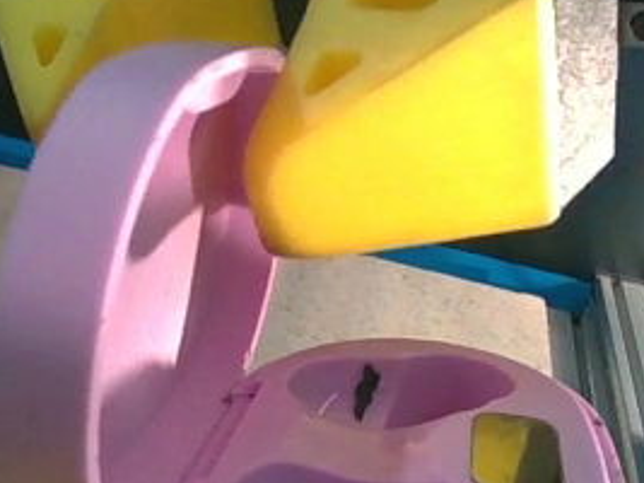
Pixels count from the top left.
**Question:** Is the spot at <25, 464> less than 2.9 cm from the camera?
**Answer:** No

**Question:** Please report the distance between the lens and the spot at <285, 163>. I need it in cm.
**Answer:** It's roughly 9.5 cm from the lens.

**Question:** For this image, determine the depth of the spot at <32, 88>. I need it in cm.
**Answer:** Roughly 11.0 cm.

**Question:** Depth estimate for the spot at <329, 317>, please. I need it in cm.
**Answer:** It's roughly 62.4 cm from the lens.

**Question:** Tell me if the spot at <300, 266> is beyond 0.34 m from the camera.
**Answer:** Yes

